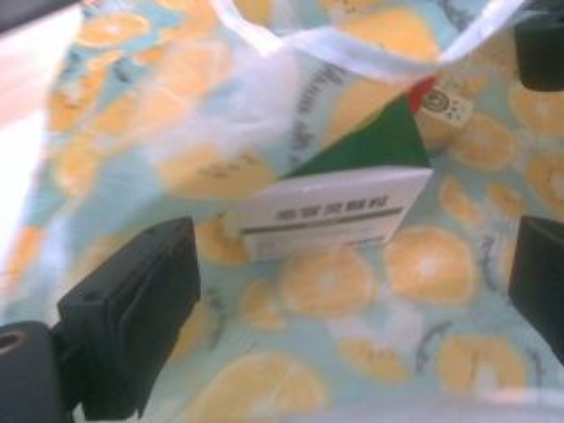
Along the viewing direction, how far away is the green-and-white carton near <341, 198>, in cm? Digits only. 14.7
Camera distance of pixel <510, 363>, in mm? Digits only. 173
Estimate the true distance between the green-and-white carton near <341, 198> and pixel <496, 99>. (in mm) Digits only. 174
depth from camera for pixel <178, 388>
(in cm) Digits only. 17.0
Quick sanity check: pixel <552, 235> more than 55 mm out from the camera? Yes.
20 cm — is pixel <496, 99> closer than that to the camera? No.
